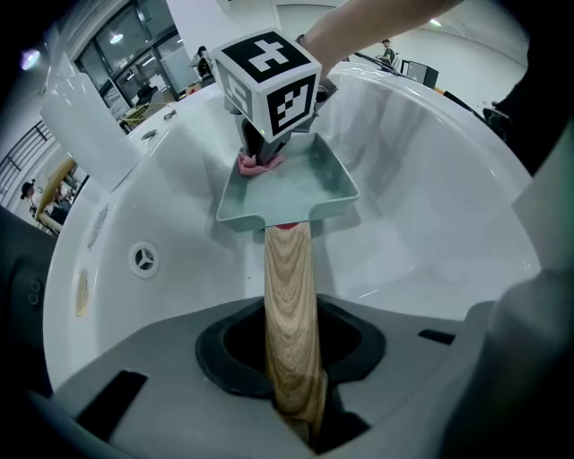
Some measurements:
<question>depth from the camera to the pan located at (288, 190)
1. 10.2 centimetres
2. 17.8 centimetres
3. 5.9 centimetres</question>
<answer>2.</answer>
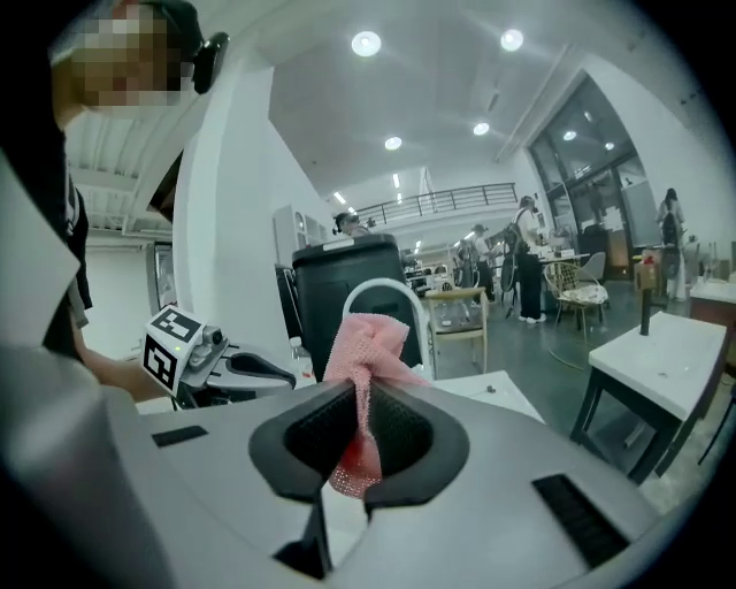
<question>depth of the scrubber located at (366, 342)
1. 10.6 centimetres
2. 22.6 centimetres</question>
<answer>1.</answer>
